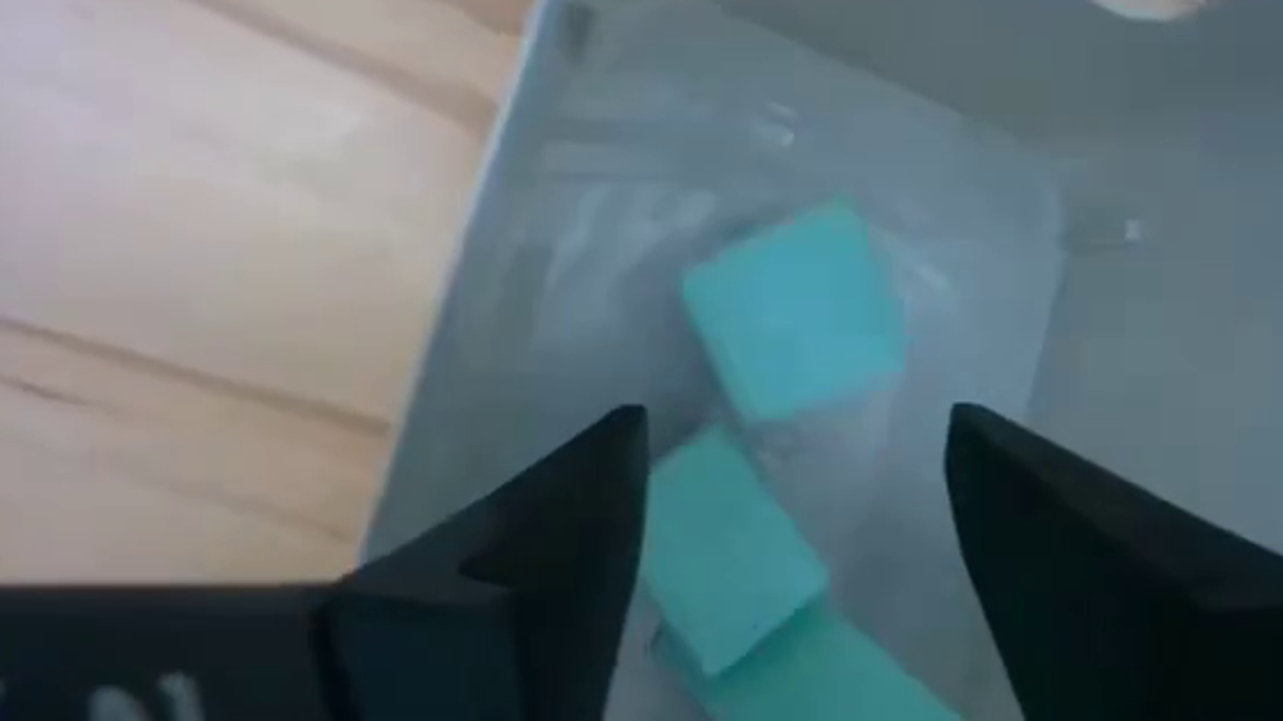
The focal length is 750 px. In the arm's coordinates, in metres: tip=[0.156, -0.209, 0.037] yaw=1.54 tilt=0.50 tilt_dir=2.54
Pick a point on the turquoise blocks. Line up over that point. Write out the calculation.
Turquoise blocks: at (783, 320)
Going straight down, the gripper lands at: (709, 411)
Offset right in the picture ≈ 0.007 m
Offset up in the picture ≈ 0.019 m
Picture right, in the arm's axes = (cos(yaw), sin(yaw)) = (cos(1.54), sin(1.54)) = (0.031, 1.000)
Picture up, in the arm's axes = (-sin(yaw), cos(yaw)) = (-1.000, 0.031)
Move = offset right × picture right + offset up × picture up = 0.007 × (0.031, 1.000) + 0.019 × (-1.000, 0.031) = (-0.019, 0.008) m
Goal = tip + move = (0.156, -0.209) + (-0.019, 0.008) = (0.137, -0.201) m
Length of the move = √((-0.019)² + 0.008²) = 0.021 m
Lined up before the move (within 0.02 m)? 0.021 ≥ 0.02, so no
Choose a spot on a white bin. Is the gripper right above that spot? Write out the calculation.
White bin: at (1238, 265)
Going straight down, the gripper lands at: (709, 411)
Offset right in the picture ≈ 0.104 m
Offset up in the picture ≈ 0.031 m
Picture right, in the arm's axes = (cos(yaw), sin(yaw)) = (cos(1.54), sin(1.54)) = (0.031, 1.000)
Picture up, in the arm's axes = (-sin(yaw), cos(yaw)) = (-1.000, 0.031)
Move = offset right × picture right + offset up × picture up = 0.104 × (0.031, 1.000) + 0.031 × (-1.000, 0.031) = (-0.028, 0.105) m
Goal = tip + move = (0.156, -0.209) + (-0.028, 0.105) = (0.128, -0.104) m
Length of the move = √((-0.028)² + 0.105²) = 0.109 m
Lined up (within 0.02 m)? 0.109 ≥ 0.02, so no
